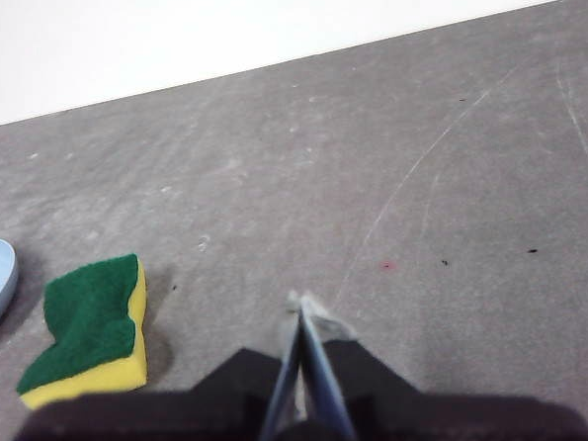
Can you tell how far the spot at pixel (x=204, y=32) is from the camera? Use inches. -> 29.4
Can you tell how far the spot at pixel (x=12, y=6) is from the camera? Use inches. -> 29.6
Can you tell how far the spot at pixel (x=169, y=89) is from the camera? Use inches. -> 31.1
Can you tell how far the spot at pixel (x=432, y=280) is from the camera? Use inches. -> 11.0
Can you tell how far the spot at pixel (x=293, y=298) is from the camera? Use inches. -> 11.7
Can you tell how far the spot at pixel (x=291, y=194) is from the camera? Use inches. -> 15.9
